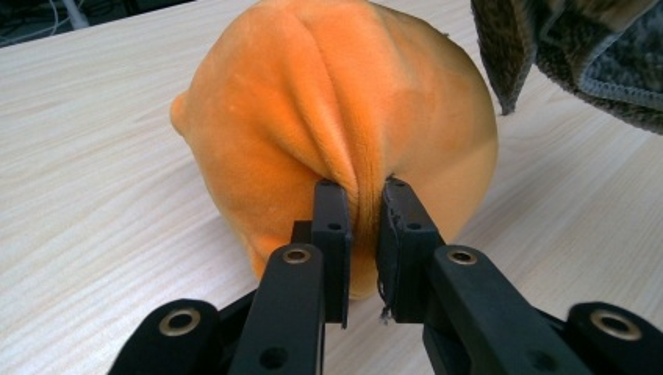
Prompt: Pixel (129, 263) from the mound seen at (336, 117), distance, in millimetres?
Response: 147

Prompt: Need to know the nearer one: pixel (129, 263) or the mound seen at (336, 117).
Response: mound seen at (336, 117)

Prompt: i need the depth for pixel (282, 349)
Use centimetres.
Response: 5.0

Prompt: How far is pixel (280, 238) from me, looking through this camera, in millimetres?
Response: 114

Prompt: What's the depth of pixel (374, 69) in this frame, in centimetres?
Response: 10.0

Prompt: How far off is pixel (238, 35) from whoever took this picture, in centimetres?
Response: 10.2

